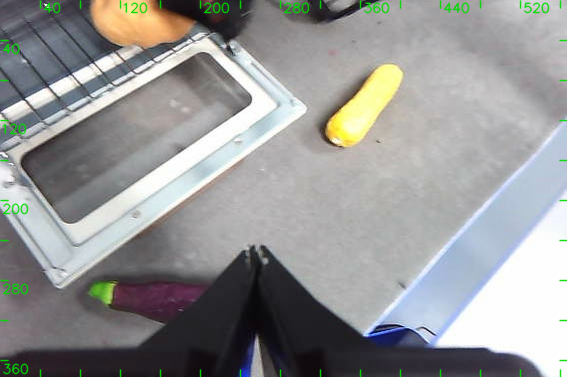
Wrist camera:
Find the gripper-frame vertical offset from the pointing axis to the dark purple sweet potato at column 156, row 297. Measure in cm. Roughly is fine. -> 16 down
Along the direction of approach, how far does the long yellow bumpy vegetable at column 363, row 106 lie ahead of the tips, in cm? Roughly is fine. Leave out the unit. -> 39
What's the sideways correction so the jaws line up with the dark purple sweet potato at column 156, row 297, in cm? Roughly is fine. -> 8 left
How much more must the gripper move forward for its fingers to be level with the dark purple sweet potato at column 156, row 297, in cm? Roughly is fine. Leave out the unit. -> 22
